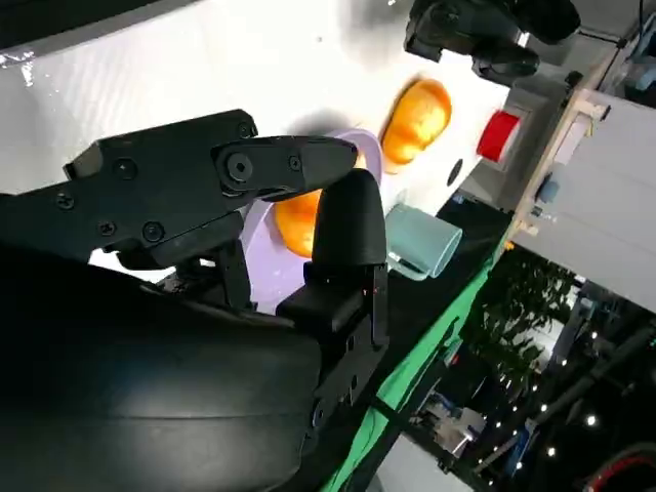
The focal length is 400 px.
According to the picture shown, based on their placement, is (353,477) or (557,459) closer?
(353,477)

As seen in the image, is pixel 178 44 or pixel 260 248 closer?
pixel 178 44

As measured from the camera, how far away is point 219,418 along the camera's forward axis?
6.2 cm

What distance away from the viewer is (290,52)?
257 mm

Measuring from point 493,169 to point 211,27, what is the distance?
2390 millimetres

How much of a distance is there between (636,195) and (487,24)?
87.85 inches

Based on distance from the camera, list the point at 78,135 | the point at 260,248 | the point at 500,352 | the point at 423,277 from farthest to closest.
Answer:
the point at 500,352 > the point at 423,277 > the point at 260,248 > the point at 78,135

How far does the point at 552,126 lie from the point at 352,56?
2113 millimetres

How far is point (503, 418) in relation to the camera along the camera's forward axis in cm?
445.3

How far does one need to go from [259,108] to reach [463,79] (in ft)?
1.30

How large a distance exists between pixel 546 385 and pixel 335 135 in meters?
4.99

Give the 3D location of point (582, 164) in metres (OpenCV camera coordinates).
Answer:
(1.311, -0.439, 2.053)

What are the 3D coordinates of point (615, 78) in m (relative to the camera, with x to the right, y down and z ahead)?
(1.493, -0.892, 2.069)

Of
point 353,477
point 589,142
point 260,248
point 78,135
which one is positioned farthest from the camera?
point 589,142

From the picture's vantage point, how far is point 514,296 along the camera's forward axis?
3.92 meters

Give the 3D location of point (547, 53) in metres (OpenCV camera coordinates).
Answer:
(1.124, -1.005, 2.039)

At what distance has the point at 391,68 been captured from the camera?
37.1 centimetres

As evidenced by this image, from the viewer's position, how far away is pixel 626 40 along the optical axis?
1930mm

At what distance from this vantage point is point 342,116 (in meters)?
0.34

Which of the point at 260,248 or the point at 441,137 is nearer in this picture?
the point at 260,248

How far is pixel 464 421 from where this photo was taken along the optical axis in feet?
13.58

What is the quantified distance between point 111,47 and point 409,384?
3.603 ft

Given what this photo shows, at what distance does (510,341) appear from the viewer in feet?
13.11
